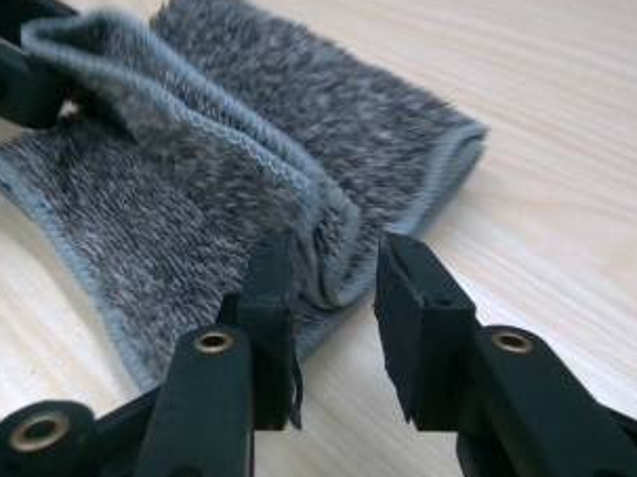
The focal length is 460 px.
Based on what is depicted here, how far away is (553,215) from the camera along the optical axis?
0.575 feet

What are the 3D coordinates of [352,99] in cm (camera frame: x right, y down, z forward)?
(1.2, -4.9, 16.1)

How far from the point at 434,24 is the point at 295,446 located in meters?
0.227

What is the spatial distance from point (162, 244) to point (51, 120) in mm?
63

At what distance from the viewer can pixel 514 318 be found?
15.1 cm

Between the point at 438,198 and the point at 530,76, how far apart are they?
4.44 inches

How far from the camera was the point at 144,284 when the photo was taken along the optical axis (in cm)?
13.4

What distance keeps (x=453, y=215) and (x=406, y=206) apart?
3.4cm

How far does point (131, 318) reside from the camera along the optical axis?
0.128 meters

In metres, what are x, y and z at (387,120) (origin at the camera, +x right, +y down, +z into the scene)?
(0.023, -0.040, 0.157)

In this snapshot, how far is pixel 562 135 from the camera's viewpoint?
0.202 m

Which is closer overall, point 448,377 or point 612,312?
point 448,377

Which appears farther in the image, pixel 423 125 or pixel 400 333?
pixel 423 125

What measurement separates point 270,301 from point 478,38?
226mm

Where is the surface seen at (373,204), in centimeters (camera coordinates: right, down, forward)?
(1.7, -1.1, 14.7)

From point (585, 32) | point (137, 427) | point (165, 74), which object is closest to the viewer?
point (137, 427)

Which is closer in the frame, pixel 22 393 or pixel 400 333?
pixel 400 333

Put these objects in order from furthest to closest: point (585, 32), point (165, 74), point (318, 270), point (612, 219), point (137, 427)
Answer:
point (585, 32), point (612, 219), point (165, 74), point (318, 270), point (137, 427)

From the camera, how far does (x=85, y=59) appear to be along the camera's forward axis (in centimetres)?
14.6

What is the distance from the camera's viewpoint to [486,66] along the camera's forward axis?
23.1 centimetres

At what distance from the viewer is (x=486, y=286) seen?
15.8 cm

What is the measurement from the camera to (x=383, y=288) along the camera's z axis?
3.54 inches

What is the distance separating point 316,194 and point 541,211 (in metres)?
0.109
